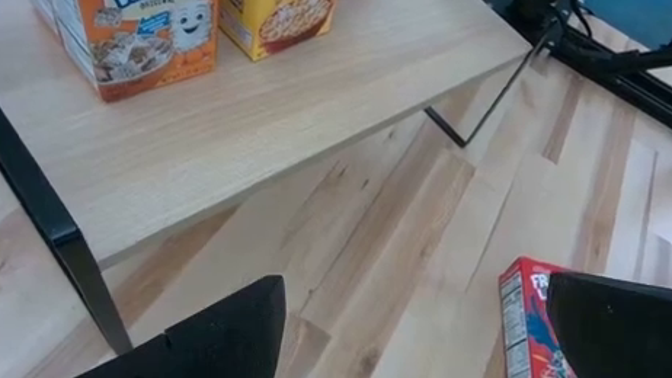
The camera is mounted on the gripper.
Q: Hey, is the loose boxes @ (537,333) within 60 centimetres of your fingertips right now? Yes or no?
A: Yes
